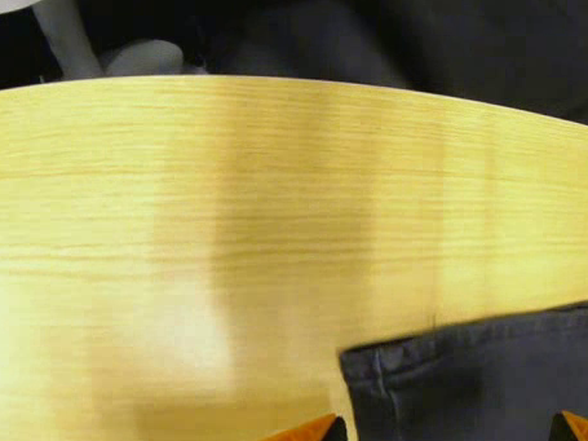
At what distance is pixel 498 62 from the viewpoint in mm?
584

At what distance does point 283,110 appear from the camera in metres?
0.197

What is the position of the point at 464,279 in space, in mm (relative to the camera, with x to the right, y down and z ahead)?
(86, 35, 196)

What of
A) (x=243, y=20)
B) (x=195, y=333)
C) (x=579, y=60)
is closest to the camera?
(x=195, y=333)

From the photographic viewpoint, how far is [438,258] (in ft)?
0.643

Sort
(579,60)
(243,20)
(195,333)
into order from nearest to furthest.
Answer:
(195,333) → (579,60) → (243,20)

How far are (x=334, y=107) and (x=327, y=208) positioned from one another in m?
0.058

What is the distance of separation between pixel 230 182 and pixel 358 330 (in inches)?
3.75

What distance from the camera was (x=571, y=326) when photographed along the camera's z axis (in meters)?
0.195

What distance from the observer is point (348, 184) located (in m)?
0.195

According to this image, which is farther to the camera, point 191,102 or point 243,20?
point 243,20

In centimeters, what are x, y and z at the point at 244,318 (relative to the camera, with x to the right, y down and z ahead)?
(-2.3, 4.7, 17.6)

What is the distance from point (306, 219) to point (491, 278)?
105mm

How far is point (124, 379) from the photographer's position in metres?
0.163

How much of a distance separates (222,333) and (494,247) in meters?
0.148

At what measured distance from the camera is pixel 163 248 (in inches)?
6.94

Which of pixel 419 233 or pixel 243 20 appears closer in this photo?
pixel 419 233

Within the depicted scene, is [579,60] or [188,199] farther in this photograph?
[579,60]

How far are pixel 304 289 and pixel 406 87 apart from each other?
0.742 meters

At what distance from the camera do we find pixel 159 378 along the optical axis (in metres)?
0.165

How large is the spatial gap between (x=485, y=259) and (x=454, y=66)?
595mm

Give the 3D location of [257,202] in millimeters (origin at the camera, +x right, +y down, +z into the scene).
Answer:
(-17, -9, 187)

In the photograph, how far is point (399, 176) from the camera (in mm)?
201
